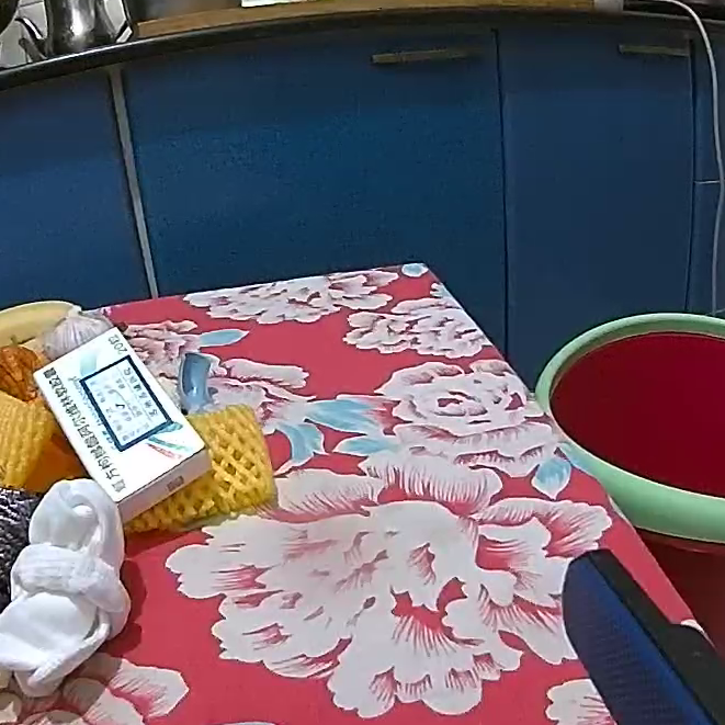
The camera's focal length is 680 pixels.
[request] The white carton less wide than 0.9 inches? Answer yes or no.
[reply] no
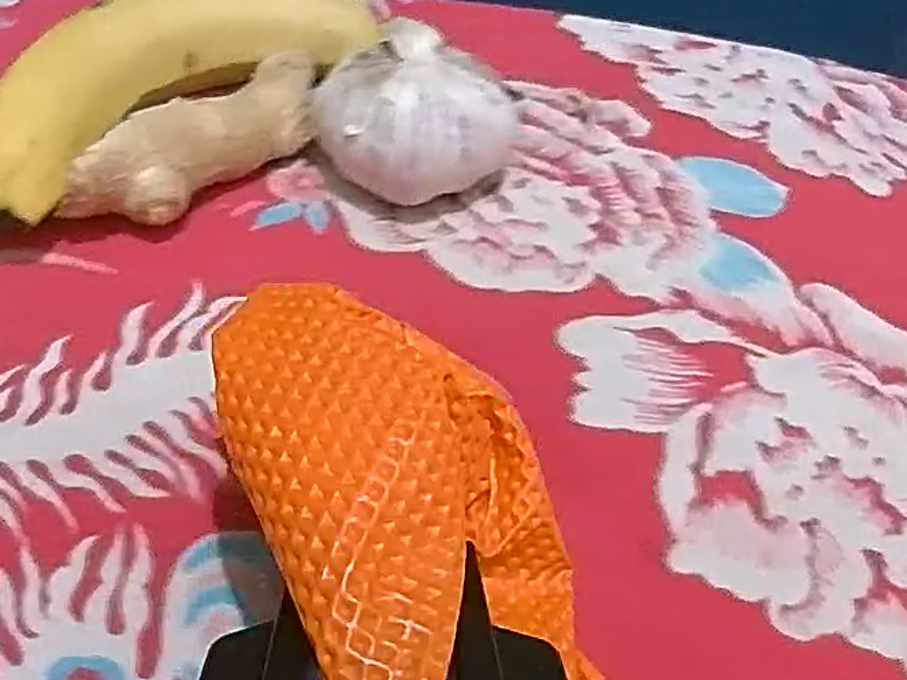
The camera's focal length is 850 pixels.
[request] The garlic bulb less wide than 4 inches? Answer yes or no.
[reply] yes
